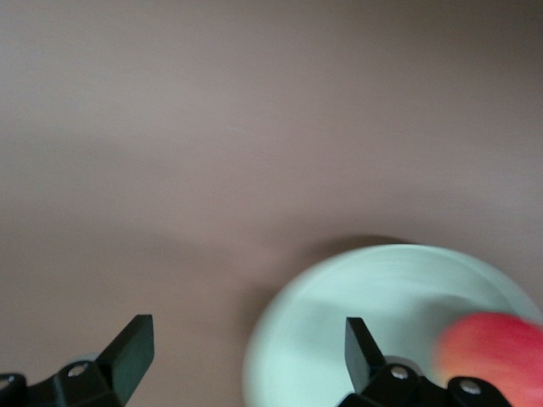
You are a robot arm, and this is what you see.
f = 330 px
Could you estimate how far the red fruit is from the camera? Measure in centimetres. 21.9 centimetres
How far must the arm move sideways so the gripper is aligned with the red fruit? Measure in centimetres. 15.8 centimetres right
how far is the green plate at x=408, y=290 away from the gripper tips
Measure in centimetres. 15.1 centimetres
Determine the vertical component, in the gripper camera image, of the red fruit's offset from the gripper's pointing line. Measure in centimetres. 4.3 centimetres down
